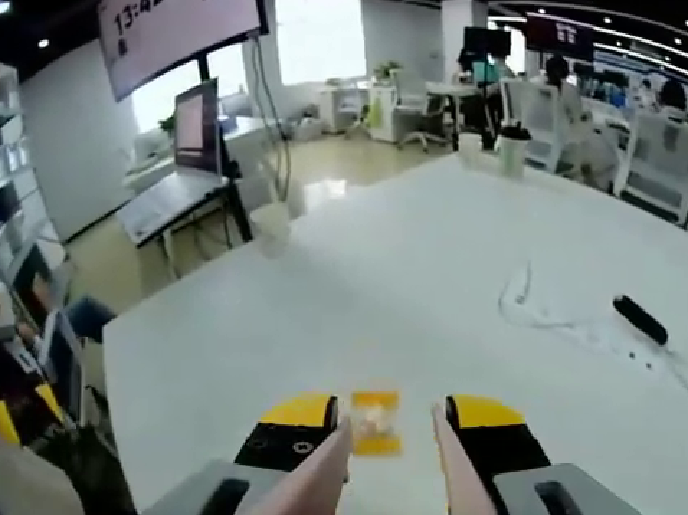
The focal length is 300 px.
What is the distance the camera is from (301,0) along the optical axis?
3.56m

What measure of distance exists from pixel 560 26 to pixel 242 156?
268.6 centimetres

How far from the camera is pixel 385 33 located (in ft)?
14.51

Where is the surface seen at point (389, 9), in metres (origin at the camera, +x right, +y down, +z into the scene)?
(0.614, -4.578, 4.201)

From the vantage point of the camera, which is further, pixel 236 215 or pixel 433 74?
pixel 433 74

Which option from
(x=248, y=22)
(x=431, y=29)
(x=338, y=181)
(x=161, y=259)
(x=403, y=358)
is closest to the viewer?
(x=403, y=358)

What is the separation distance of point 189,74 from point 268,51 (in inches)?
51.29

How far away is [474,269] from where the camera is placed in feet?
1.54

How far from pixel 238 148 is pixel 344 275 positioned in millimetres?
1760

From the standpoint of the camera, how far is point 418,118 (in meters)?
3.50

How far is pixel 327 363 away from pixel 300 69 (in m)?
4.97

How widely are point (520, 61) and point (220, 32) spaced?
5.04 meters

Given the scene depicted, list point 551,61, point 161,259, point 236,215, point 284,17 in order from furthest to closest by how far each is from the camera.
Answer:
point 284,17 → point 161,259 → point 551,61 → point 236,215

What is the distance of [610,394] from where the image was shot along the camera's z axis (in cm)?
23.3

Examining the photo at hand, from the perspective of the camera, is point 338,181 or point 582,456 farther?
point 338,181

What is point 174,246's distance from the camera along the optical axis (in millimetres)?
2316

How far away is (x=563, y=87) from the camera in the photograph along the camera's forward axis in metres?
1.29

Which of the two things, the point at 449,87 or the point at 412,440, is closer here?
the point at 412,440

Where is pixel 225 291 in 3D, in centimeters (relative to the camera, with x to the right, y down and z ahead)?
(-21.4, 5.9, 51.5)

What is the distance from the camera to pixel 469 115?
3253 millimetres

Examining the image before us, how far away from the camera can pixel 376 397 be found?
30.7cm

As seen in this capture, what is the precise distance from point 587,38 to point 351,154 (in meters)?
2.86

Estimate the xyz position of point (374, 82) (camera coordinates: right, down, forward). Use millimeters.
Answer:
(341, -2367, 3632)
